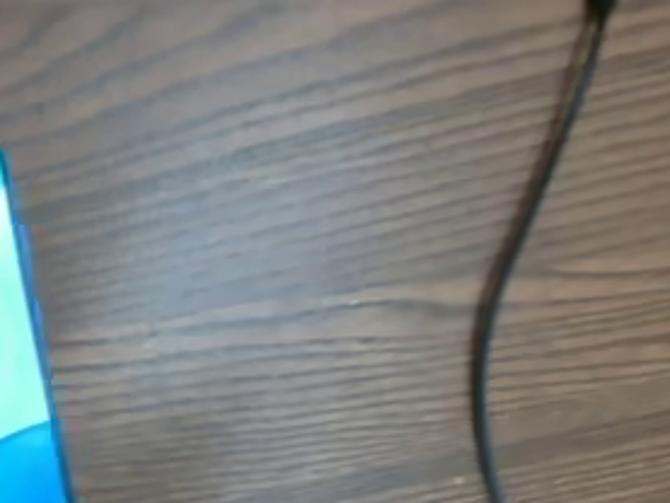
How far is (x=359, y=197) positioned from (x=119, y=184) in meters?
0.10

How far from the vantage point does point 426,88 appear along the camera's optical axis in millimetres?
338

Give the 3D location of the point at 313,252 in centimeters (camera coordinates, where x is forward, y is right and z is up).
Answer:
(31.6, -0.9, -0.1)

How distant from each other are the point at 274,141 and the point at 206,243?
0.161ft

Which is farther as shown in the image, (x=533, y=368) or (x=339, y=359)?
(x=533, y=368)

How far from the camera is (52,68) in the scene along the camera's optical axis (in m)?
0.29

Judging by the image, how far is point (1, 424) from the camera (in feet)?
0.88

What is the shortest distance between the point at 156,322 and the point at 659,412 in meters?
0.23

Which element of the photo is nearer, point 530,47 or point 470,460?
point 470,460

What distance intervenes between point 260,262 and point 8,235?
9.2cm

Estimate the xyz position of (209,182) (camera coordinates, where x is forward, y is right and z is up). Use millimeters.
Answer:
(307, -49, 26)

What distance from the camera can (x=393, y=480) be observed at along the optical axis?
316 millimetres

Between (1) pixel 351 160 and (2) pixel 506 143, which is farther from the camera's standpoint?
(2) pixel 506 143

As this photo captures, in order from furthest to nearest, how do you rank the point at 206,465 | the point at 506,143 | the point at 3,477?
the point at 506,143 > the point at 206,465 > the point at 3,477

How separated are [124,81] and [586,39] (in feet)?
0.67

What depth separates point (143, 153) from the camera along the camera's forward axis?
300 mm

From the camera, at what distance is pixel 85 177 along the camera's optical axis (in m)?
0.29

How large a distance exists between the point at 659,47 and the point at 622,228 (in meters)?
0.09

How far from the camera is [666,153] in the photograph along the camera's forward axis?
0.37 metres

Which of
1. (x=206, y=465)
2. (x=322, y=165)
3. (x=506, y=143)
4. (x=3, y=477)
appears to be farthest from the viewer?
(x=506, y=143)

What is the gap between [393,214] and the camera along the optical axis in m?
0.33

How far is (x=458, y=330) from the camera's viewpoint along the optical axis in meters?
0.33

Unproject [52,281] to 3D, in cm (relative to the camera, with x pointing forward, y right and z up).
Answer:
(28.6, -10.3, -1.1)
